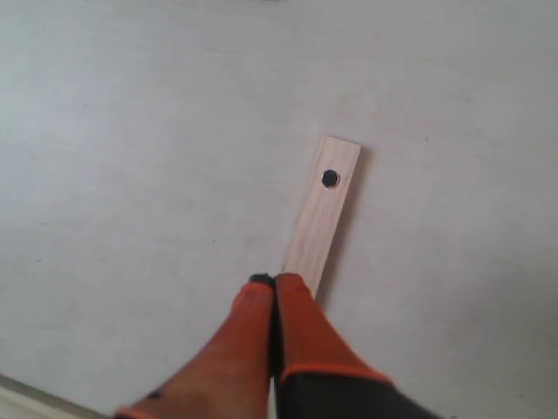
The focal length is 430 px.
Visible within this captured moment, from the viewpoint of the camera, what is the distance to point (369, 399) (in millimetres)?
63

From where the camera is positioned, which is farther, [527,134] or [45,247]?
[45,247]

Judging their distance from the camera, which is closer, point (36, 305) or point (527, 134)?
point (527, 134)

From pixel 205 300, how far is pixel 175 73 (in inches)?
4.29

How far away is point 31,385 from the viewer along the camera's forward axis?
0.222 meters

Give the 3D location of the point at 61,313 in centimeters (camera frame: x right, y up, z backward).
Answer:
(-10.8, -6.1, -21.7)

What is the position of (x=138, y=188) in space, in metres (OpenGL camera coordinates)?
(-0.068, 0.002, -0.209)

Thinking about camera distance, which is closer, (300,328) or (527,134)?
(300,328)

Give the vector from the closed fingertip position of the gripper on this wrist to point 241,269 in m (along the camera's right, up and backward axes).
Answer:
(-0.017, -0.005, -0.084)

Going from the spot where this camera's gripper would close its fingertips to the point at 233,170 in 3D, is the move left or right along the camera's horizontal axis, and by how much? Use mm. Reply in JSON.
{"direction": "left", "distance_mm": 21}

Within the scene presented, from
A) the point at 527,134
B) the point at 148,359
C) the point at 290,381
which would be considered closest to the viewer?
the point at 290,381

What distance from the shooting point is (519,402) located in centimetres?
19.1

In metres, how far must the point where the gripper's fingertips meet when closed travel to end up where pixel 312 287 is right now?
0.083

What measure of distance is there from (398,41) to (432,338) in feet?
0.437

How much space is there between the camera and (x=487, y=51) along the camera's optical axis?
0.186 m

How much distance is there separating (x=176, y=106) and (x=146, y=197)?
4.6cm

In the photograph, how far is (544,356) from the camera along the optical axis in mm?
189

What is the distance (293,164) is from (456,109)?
0.246 feet

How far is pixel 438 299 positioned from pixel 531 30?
122 mm

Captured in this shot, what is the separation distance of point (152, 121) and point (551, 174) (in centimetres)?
18.0

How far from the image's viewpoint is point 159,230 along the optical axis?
0.209 meters

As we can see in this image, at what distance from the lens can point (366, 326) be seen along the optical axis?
7.80 inches

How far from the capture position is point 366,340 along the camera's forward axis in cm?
19.9

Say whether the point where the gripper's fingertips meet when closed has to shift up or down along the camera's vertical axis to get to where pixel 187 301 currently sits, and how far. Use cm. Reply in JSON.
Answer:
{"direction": "down", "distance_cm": 2.1}

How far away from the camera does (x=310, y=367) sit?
0.239 ft

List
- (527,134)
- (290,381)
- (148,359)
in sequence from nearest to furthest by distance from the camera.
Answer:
(290,381) < (527,134) < (148,359)

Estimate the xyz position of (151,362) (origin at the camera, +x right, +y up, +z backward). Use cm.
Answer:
(-6.2, -8.4, -21.2)
